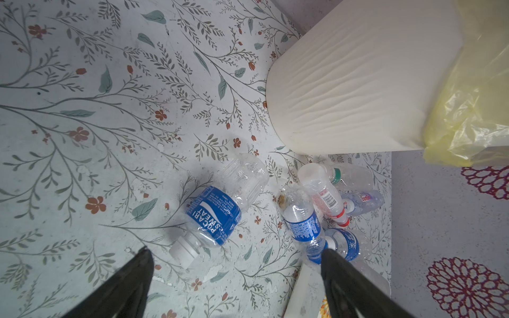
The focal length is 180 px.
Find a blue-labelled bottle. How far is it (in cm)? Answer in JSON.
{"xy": [214, 212], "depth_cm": 21.6}
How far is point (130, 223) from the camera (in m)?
0.218
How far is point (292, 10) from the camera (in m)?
0.452
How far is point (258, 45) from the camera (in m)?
0.364
